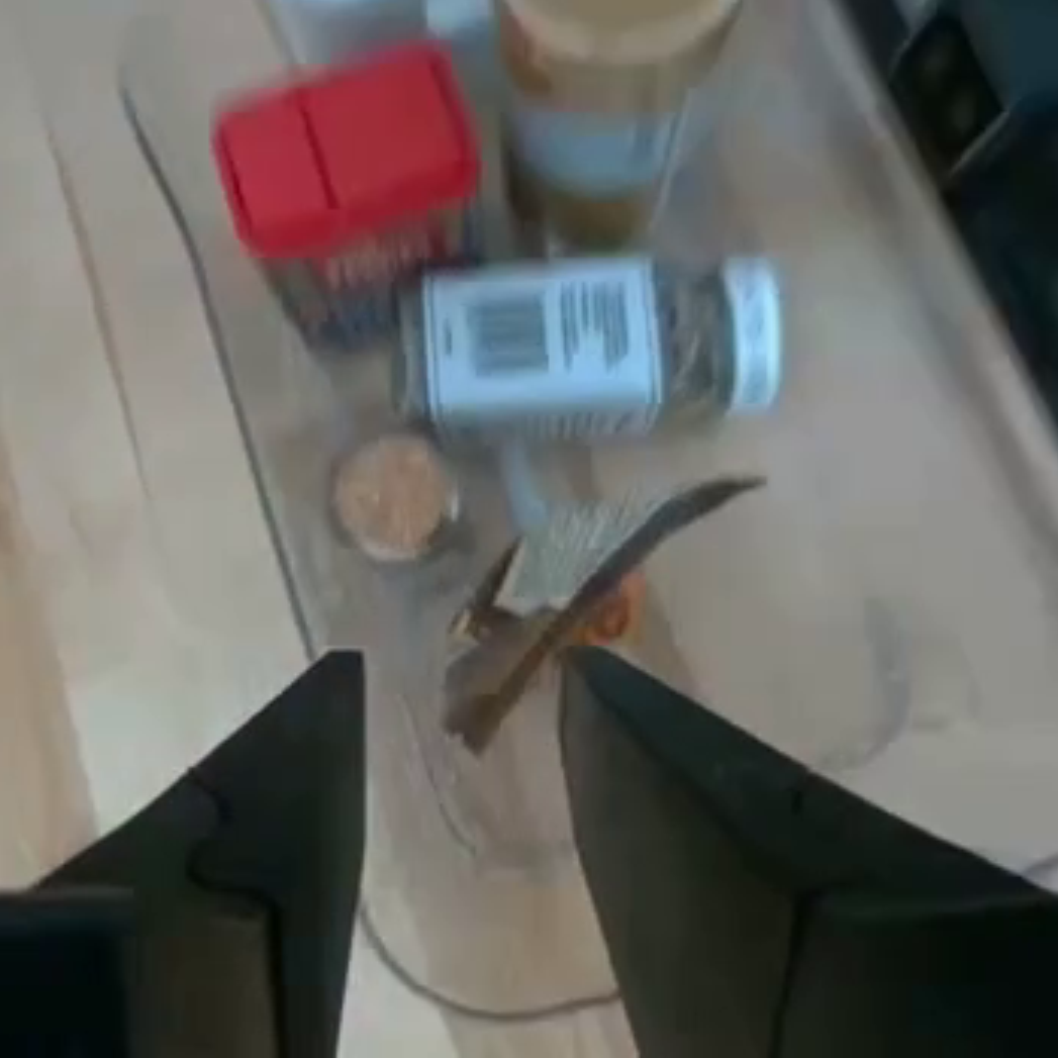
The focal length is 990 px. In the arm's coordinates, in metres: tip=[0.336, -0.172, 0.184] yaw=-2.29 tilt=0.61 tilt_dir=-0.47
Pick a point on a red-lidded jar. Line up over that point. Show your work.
Red-lidded jar: at (350, 147)
Going straight down, the gripper lands at: (534, 733)
Error right in the picture ≈ -0.038 m
Error up in the picture ≈ 0.145 m
Picture right, in the arm's axes = (cos(yaw), sin(yaw)) = (cos(-2.29), sin(-2.29)) = (-0.659, -0.752)
Picture up, in the arm's axes = (-sin(yaw), cos(yaw)) = (0.752, -0.659)
Move = error right * picture right + error up * picture up = -0.038 * (-0.659, -0.752) + 0.145 * (0.752, -0.659) = (0.134, -0.067) m
New position = tip + move = (0.336, -0.172) + (0.134, -0.067) = (0.470, -0.239) m
Length of the move = sqrt(0.134^2 + (-0.067)^2) = 0.150 m
Lined up already (within 0.02 m)? 0.150 >= 0.02, so no
